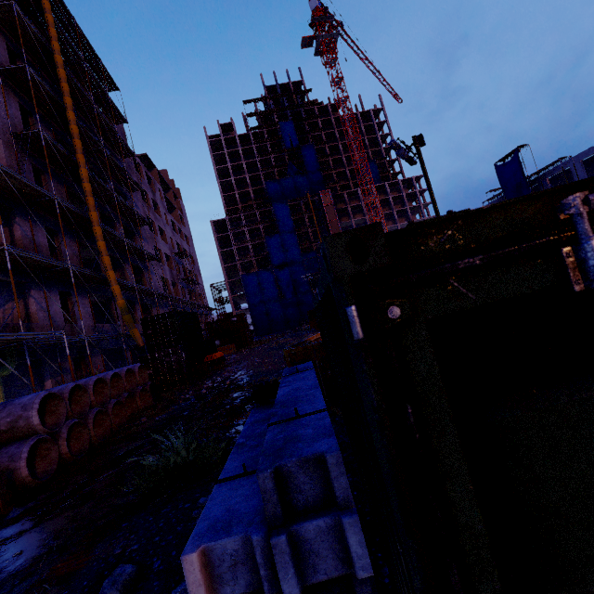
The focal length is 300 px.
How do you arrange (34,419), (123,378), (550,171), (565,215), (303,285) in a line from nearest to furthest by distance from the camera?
(565,215)
(34,419)
(123,378)
(550,171)
(303,285)

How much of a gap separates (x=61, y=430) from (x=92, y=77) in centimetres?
3127

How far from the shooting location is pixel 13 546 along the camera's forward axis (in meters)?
4.97

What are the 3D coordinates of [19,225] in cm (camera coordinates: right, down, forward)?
(-1465, -374, 1565)

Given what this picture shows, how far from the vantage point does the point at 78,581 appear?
3553mm

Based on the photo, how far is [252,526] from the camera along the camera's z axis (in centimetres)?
205

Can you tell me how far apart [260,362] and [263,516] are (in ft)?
62.0

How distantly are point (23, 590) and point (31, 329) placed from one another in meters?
14.9

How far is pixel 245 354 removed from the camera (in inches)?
1273

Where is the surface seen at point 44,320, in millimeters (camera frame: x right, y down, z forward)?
(-13366, 1251, 15695)

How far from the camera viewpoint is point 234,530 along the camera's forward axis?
2.06m

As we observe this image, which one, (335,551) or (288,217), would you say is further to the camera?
(288,217)

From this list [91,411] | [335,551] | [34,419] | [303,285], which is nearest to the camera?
[335,551]

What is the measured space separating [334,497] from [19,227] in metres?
20.8

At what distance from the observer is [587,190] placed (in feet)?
2.33

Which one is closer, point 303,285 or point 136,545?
point 136,545

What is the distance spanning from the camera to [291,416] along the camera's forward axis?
9.68ft

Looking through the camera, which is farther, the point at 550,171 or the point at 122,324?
the point at 550,171

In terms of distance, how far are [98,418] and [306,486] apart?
11781 millimetres

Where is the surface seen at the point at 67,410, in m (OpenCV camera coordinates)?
(-7.12, 3.53, 9.21)

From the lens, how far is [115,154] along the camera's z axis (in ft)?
105

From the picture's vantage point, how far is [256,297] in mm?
73188

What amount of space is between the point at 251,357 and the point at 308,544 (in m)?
23.0
